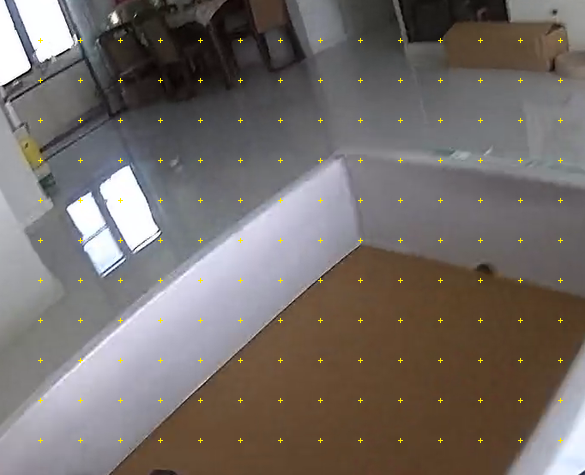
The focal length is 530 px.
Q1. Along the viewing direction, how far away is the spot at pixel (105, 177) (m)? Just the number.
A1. 3.14

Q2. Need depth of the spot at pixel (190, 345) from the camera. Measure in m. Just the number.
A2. 0.41

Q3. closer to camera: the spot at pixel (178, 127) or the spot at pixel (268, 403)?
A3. spot at pixel (268, 403)

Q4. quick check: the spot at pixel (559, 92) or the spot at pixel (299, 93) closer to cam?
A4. spot at pixel (559, 92)

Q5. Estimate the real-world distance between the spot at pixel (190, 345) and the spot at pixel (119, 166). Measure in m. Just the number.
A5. 3.04

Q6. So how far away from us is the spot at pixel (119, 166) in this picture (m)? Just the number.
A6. 3.22

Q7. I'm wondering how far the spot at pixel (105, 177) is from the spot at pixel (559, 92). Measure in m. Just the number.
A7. 2.56

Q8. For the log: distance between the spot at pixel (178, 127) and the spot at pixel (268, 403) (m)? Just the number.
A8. 3.36

